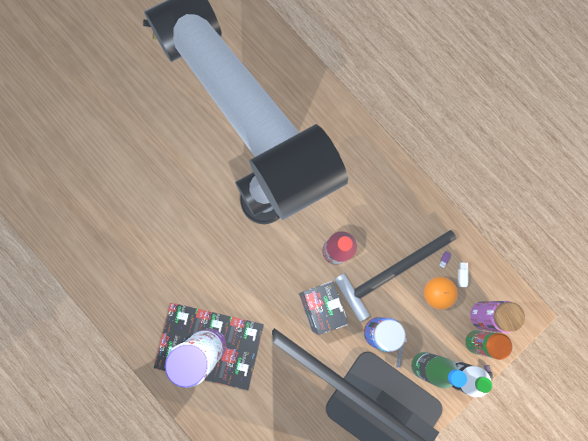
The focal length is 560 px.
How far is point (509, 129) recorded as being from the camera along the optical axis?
214.2 centimetres

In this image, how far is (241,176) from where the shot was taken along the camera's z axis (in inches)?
51.42

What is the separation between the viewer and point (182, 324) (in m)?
1.24

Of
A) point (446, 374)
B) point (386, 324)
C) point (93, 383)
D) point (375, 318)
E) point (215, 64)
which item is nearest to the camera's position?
point (215, 64)

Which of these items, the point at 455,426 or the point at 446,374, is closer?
the point at 446,374

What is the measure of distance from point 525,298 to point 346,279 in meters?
0.42

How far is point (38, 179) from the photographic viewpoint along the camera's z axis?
4.213 ft

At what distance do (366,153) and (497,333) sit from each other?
493 mm

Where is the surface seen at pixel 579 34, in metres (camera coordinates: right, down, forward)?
(1.124, -0.731, 2.213)

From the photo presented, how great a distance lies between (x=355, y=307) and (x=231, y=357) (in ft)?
0.96

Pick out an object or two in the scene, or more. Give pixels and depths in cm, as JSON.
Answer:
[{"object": "can", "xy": [489, 344], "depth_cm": 114.0}, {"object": "jar", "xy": [191, 362], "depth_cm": 85.7}, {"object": "bottle", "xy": [475, 380], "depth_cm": 112.9}]

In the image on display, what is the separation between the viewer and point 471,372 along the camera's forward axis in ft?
3.77

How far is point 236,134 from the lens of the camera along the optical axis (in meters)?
1.32

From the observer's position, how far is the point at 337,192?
4.299 feet

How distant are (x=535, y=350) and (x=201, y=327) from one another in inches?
52.91

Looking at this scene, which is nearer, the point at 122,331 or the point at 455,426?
the point at 122,331

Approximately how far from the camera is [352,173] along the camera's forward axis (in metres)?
1.32

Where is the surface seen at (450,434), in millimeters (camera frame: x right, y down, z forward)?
(545, 747, 1965)
